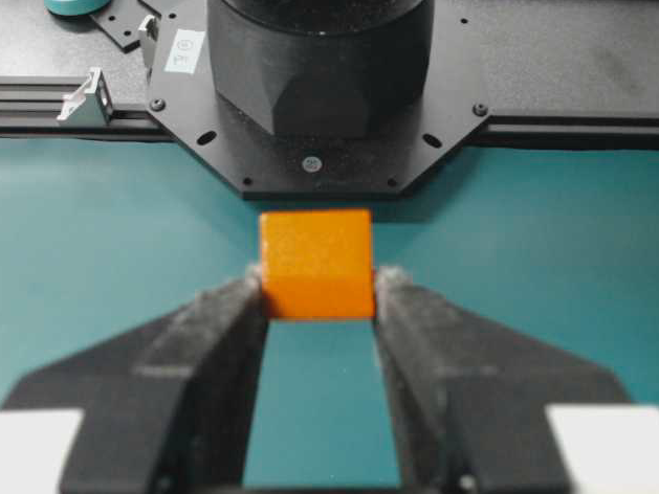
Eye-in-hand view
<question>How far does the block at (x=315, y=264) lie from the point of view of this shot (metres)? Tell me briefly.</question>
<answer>Seen from the camera, the block at (x=315, y=264) lies at a depth of 0.154 m.</answer>
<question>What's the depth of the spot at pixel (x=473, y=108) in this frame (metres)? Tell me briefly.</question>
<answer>Looking through the camera, the spot at pixel (x=473, y=108) is about 0.369 m away.</answer>
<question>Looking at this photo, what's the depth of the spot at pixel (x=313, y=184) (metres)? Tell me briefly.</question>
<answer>The distance between the lens and the spot at pixel (x=313, y=184) is 0.343 m.</answer>
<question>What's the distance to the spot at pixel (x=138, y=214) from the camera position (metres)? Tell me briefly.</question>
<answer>The depth of the spot at pixel (x=138, y=214) is 0.354 m.</answer>
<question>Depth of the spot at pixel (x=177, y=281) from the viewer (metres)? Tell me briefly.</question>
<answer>From where the picture was taken, the spot at pixel (x=177, y=281) is about 0.334 m away.</answer>
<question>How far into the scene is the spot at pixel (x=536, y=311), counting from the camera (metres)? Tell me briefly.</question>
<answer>Looking through the camera, the spot at pixel (x=536, y=311) is about 0.334 m away.</answer>
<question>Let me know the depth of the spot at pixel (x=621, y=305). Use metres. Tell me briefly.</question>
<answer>The depth of the spot at pixel (x=621, y=305) is 0.337 m.</answer>
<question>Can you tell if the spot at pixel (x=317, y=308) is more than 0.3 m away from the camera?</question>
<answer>No.</answer>
